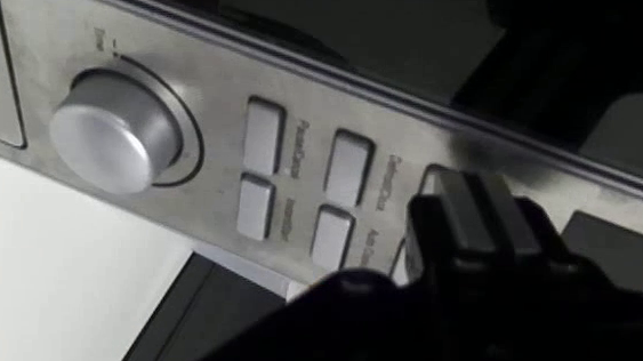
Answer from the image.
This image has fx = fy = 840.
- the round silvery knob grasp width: 2.9 cm
